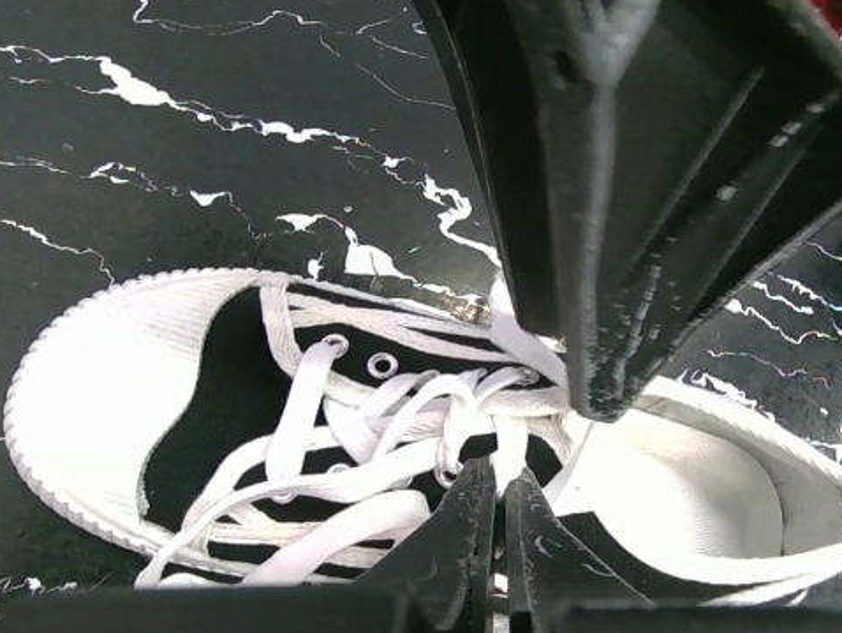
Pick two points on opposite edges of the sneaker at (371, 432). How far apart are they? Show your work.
Physical span ≈ 21.7 cm
Edge pixels: (5, 423), (808, 444)
Span in the image = √((808 − 5)² + (444 − 423)²) = 803 px
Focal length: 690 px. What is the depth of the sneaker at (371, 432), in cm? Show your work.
Depth = focal length × physical span / span in the image = 690 × 21.7 / 803 = 18.6 cm
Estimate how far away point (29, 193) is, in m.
0.234
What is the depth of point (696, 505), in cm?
22.6
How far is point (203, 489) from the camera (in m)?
0.182
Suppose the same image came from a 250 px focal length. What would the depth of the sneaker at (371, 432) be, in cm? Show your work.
Depth = focal length × physical span / span in the image = 250 × 21.7 / 803 = 6.8 cm
